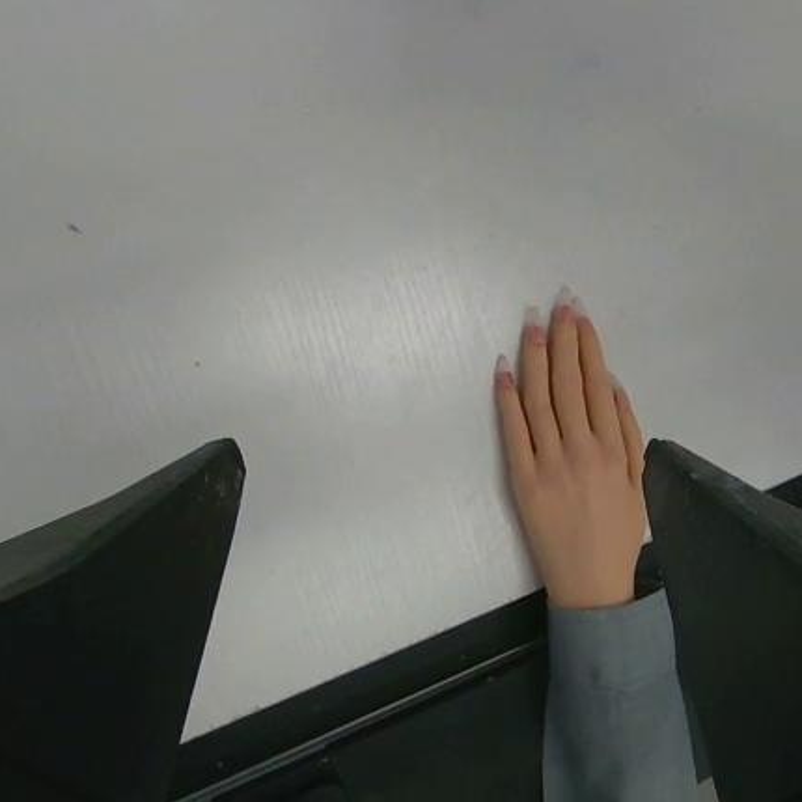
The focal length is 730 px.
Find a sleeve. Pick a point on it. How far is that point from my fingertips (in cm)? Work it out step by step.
Where the fingertips would meet: at (439, 451), depth ≈ 14.9 cm
Sleeve: at (616, 728), depth ≈ 40.8 cm
Forward = object depth − fingertip depth = 40.8 − 14.9 = 25.9 cm
Right of the fingertips ≈ 9.6 cm
Down from the fingertips ≈ 18.6 cm
Straight-line distance = √(forward² + right² + down²) = √(25.9² + 9.6² + 18.6²) = 33.3 cm
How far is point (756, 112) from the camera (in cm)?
48.9
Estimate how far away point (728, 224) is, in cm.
48.4
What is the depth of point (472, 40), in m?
0.424
